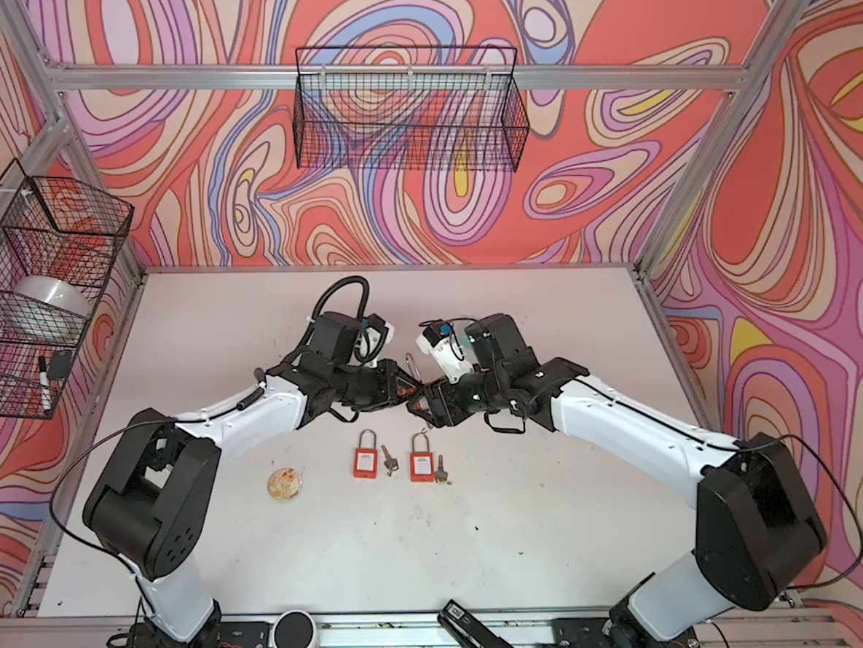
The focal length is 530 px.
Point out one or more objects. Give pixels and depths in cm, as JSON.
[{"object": "round black white speaker", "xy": [295, 633], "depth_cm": 71.3}, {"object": "side black wire basket", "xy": [5, 324], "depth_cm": 73.3}, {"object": "back black wire basket", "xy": [411, 108], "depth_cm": 99.8}, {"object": "beige round badge", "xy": [283, 483], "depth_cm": 89.9}]
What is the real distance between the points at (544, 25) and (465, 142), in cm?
23.9
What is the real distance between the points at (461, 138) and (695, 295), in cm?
58.6
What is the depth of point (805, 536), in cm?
46.4
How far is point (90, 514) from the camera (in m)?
0.49
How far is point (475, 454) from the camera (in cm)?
94.4
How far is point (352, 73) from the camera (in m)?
0.91
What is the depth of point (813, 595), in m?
0.82
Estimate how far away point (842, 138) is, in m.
0.76
